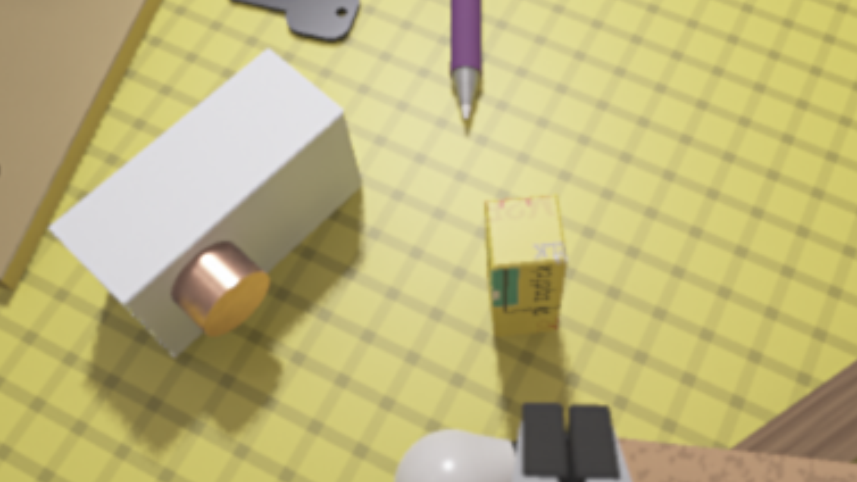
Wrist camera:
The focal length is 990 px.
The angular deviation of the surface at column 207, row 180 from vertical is 90°.
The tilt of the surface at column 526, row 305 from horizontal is 90°.
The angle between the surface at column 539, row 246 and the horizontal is 0°.
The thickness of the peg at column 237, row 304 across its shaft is 21 mm.
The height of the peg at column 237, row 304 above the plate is 13 mm.
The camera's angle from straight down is 25°.
